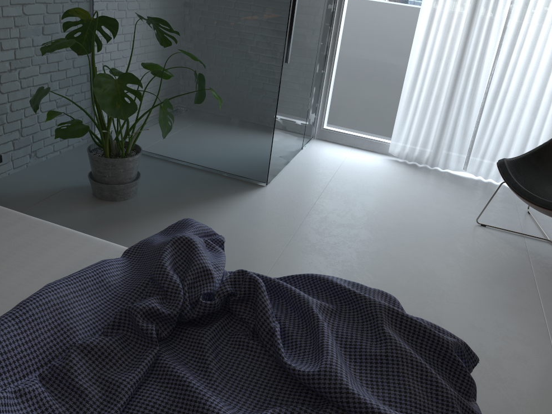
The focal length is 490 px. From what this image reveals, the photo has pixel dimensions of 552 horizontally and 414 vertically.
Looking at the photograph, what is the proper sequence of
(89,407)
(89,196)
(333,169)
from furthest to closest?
(333,169) > (89,196) > (89,407)

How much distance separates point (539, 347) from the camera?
2.21 m

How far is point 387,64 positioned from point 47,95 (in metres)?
2.56

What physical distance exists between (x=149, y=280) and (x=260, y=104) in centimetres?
198

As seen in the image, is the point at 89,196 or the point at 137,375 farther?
the point at 89,196

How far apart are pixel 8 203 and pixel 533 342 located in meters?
2.71

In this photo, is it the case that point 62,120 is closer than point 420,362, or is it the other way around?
point 420,362

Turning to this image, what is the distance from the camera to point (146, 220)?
2.74m

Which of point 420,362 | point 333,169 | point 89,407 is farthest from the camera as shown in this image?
point 333,169

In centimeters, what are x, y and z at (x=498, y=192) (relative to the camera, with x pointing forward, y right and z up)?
(375, 168, 11)

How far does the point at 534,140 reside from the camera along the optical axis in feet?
12.1

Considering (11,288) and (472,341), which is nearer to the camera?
(11,288)

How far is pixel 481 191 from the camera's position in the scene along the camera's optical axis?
12.3ft

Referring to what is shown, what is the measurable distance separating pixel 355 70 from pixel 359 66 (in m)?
0.04

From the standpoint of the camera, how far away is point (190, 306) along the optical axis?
1.27 meters

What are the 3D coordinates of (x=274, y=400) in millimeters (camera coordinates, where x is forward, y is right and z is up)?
(1091, -4, -408)

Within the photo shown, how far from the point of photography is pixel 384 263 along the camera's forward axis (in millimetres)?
2652

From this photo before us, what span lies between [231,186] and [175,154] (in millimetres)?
525

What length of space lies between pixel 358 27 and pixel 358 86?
0.48 metres

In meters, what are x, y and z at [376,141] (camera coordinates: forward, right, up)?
(4.19, 0.86, 0.56)

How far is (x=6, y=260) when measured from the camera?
156 centimetres

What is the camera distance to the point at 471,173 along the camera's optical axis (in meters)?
3.96

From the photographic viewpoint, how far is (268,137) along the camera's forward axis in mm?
3185
